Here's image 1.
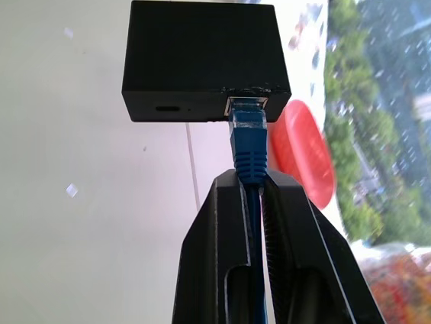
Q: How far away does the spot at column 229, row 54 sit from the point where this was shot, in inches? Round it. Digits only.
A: 4
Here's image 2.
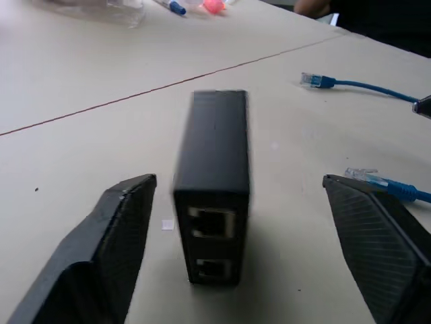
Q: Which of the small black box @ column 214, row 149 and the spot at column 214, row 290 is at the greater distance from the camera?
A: spot at column 214, row 290
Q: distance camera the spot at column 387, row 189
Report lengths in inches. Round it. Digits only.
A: 6
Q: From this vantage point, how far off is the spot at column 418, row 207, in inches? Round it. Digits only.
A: 6
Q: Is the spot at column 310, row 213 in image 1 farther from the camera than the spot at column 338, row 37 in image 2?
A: no
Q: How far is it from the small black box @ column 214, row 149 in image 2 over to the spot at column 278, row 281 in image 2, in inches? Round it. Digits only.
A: 3
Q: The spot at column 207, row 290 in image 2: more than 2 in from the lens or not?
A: yes
